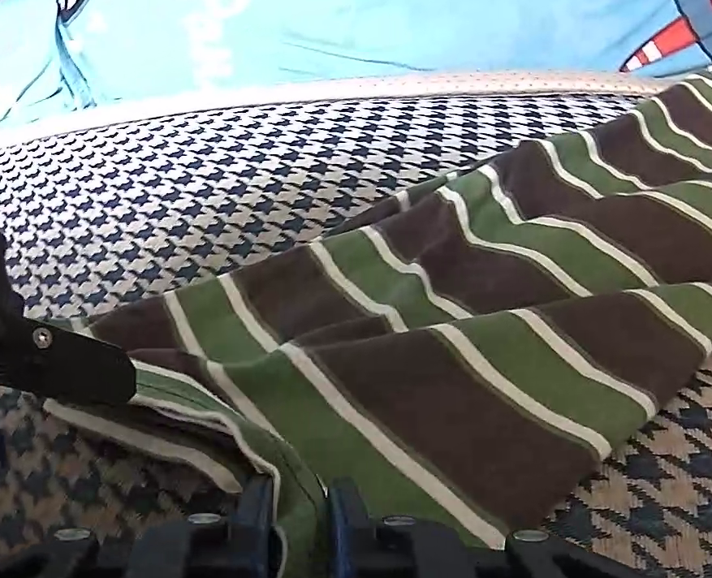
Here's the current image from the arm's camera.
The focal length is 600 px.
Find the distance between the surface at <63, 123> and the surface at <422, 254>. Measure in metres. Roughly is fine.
Around 0.48 m.

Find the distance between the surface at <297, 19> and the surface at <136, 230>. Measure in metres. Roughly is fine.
Around 0.29 m.

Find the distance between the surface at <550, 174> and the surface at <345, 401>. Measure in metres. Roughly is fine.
Around 0.19 m.

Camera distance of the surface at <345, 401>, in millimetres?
That's 215 mm.

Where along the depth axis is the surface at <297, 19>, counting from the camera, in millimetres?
Approximately 537 mm.

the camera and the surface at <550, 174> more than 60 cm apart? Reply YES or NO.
NO

